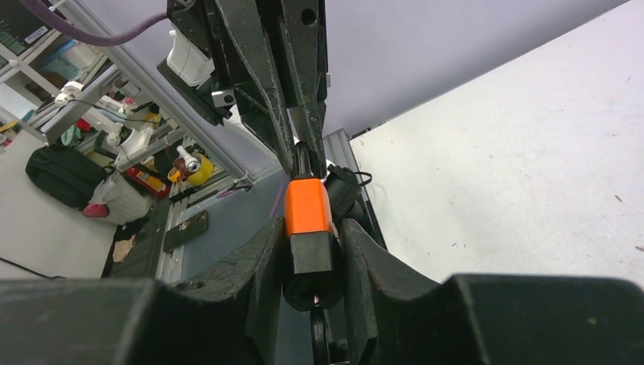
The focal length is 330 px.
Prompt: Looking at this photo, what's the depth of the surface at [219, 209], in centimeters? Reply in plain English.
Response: In this image, the depth of the surface at [219, 209] is roughly 89.5 centimeters.

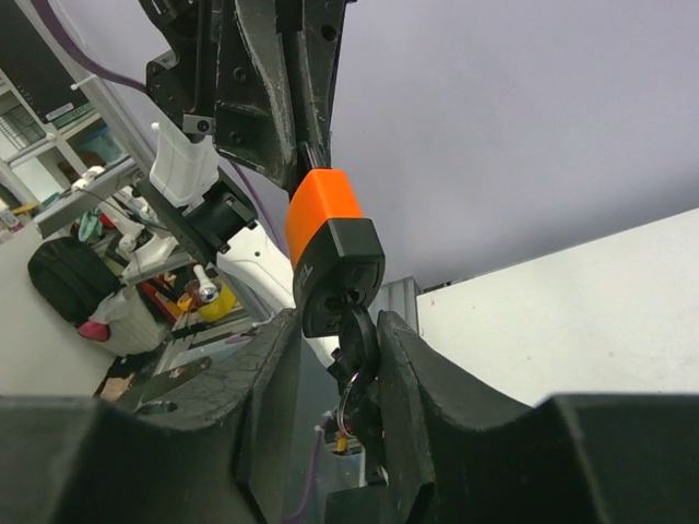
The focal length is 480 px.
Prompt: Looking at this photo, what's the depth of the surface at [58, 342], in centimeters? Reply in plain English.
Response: In this image, the depth of the surface at [58, 342] is roughly 250.3 centimeters.

